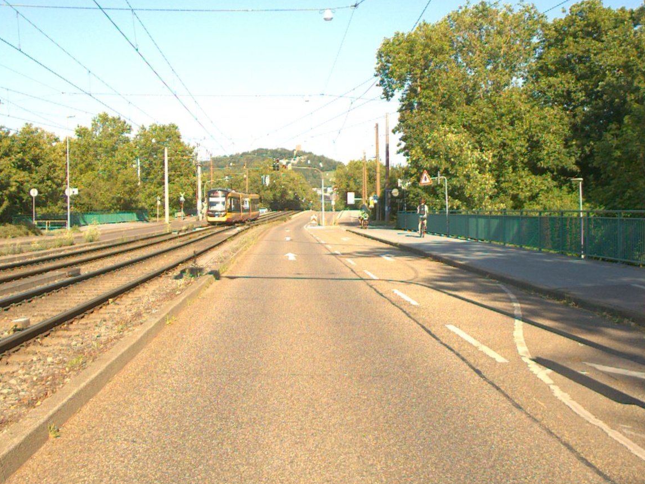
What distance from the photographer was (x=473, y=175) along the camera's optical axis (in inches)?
2299

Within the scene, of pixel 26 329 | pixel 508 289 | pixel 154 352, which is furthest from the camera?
pixel 508 289

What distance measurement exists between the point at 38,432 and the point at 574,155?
216 feet

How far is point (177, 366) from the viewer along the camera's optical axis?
29.6ft

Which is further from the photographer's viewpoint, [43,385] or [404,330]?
[404,330]

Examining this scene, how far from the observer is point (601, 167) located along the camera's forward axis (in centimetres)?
2585

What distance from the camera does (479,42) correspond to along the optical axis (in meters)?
74.7

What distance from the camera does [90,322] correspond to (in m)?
13.0

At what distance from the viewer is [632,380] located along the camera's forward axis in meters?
8.55

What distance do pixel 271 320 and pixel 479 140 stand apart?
56001 millimetres

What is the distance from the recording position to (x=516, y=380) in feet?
28.0

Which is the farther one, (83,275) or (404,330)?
(83,275)

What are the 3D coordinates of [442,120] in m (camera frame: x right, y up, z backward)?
(9.11, 8.85, -68.63)

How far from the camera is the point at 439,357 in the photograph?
31.9 feet

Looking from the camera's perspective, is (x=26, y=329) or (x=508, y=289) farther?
(x=508, y=289)

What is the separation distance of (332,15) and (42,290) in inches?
687

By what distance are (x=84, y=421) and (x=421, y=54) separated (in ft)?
215

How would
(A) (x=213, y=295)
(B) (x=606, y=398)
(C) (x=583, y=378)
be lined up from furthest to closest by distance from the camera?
(A) (x=213, y=295) > (C) (x=583, y=378) > (B) (x=606, y=398)

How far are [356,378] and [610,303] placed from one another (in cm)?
768

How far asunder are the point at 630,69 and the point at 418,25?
23858 millimetres

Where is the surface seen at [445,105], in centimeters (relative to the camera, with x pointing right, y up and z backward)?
(956, 1019, -7044)

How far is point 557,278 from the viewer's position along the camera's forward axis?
63.9ft

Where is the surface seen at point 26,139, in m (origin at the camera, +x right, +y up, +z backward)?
(-24.39, 8.07, -73.88)
